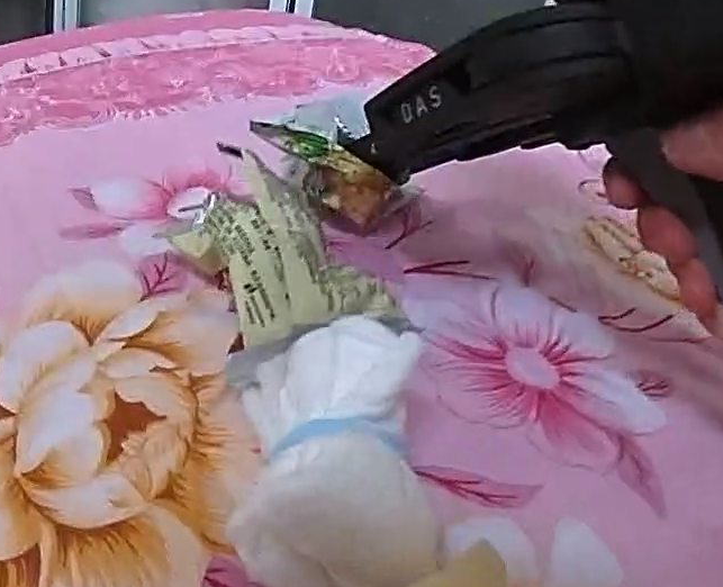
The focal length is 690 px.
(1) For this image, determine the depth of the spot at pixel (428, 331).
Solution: 240 mm
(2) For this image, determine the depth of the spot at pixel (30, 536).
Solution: 153 mm
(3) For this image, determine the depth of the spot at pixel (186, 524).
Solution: 161 mm
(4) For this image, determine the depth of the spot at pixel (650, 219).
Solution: 188 mm
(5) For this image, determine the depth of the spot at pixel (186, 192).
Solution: 307 mm
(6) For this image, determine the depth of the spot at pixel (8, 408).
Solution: 186 mm
